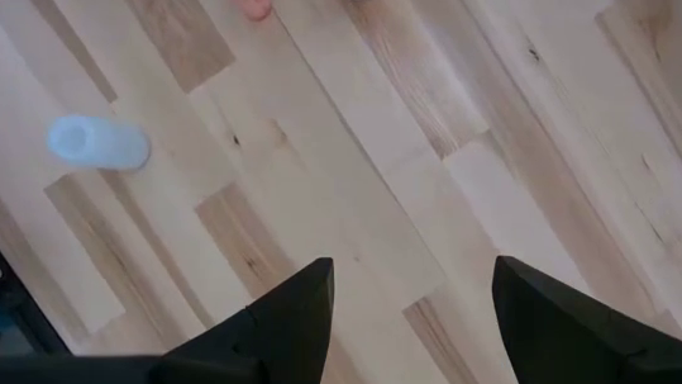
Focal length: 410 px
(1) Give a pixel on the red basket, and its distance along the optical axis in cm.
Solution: I don't see a red basket.
(2) In which lateral direction, left or right, does the pale bottle at column 98, row 142 sit relative to the gripper?
Solution: Left, judging by the image.
